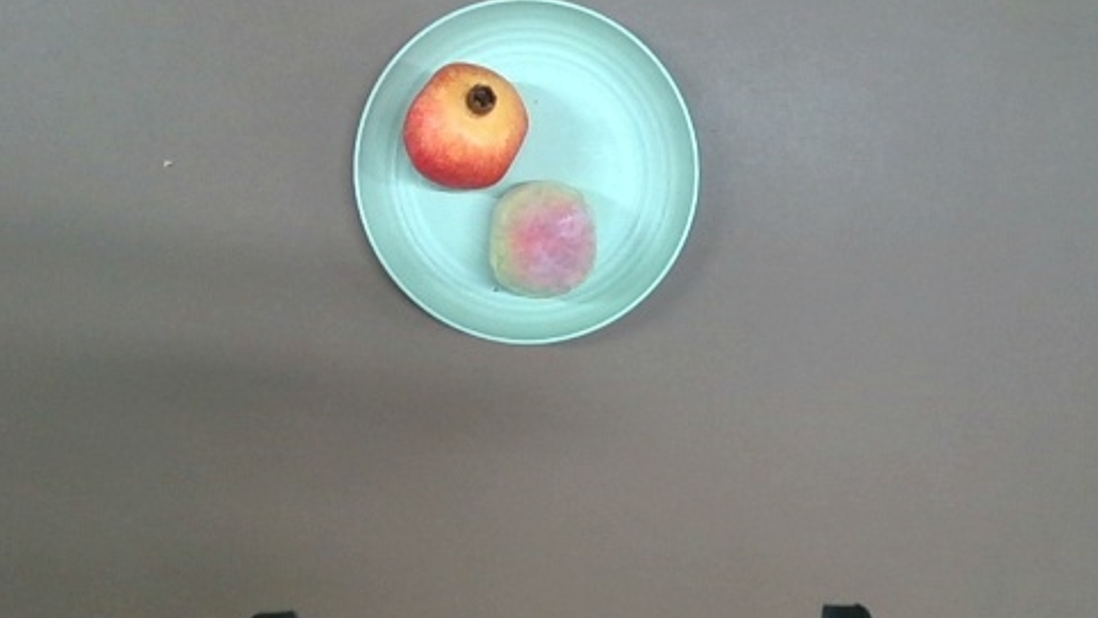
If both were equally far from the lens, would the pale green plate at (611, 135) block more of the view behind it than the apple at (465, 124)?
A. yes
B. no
A
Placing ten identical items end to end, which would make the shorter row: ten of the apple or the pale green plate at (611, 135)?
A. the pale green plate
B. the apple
B
